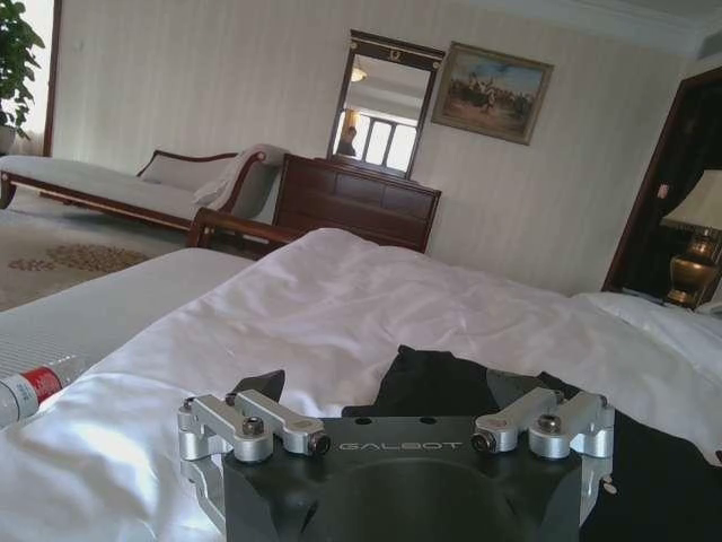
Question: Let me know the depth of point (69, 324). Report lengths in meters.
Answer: 0.90 meters

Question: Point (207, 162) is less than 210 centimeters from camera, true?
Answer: no

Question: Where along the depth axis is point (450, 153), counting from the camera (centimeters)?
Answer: 353 centimeters

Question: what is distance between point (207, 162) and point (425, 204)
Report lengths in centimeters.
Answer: 179 centimeters

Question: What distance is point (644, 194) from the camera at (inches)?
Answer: 132 inches

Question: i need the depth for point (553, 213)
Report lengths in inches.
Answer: 140 inches

